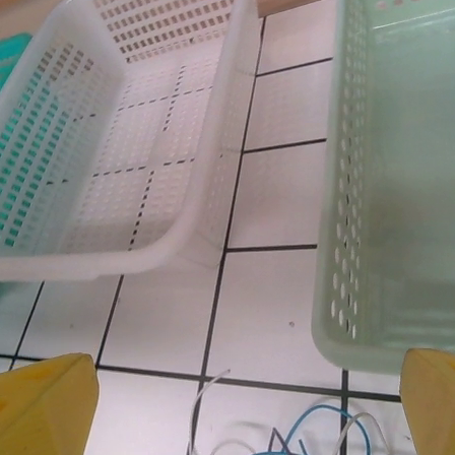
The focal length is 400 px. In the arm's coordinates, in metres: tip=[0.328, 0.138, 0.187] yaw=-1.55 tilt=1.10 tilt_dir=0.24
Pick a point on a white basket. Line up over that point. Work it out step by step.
White basket: at (99, 170)
Where the gripper would land: (369, 441)
Error right in the image: about -0.238 m
Error up in the image: about 0.275 m
Image right, in the arm's axes = (cos(yaw), sin(yaw)) = (cos(-1.55), sin(-1.55)) = (0.021, -1.000)
Image up, in the arm's axes = (-sin(yaw), cos(yaw)) = (1.000, 0.021)
Move = error right * image right + error up * image up = -0.238 * (0.021, -1.000) + 0.275 * (1.000, 0.021) = (0.270, 0.244) m
Goal = tip + move = (0.328, 0.138) + (0.270, 0.244) = (0.598, 0.382) m
Length of the move = sqrt(0.270^2 + 0.244^2) = 0.364 m
Lined up already (within 0.02 m)? 0.364 >= 0.02, so no
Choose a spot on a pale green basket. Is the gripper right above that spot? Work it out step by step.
Pale green basket: at (441, 245)
Where the gripper would land: (369, 441)
Error right in the image: about 0.066 m
Error up in the image: about 0.110 m
Image right, in the arm's axes = (cos(yaw), sin(yaw)) = (cos(-1.55), sin(-1.55)) = (0.021, -1.000)
Image up, in the arm's axes = (-sin(yaw), cos(yaw)) = (1.000, 0.021)
Move = error right * image right + error up * image up = 0.066 * (0.021, -1.000) + 0.110 * (1.000, 0.021) = (0.111, -0.064) m
Goal = tip + move = (0.328, 0.138) + (0.111, -0.064) = (0.439, 0.074) m
Length of the move = sqrt(0.111^2 + (-0.064)^2) = 0.128 m
Lined up (within 0.02 m)? 0.128 >= 0.02, so no
